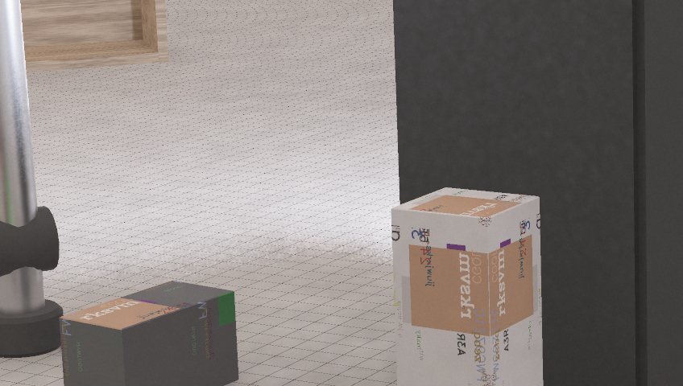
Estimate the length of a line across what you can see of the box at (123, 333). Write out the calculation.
Physical size: about 14.6 cm
Edge pixels: (60, 333), (236, 333)
Size in pixels = 236 - 60 = 176 px
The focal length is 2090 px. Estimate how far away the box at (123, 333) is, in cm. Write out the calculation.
Depth = focal length * physical size / size in pixels = 2090 * 14.6 / 176 = 173.4 cm
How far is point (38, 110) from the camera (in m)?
3.00
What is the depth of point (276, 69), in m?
3.30
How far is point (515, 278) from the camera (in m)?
1.38
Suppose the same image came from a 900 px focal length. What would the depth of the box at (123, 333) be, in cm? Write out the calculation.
Depth = focal length * physical size / size in pixels = 900 * 14.6 / 176 = 74.7 cm
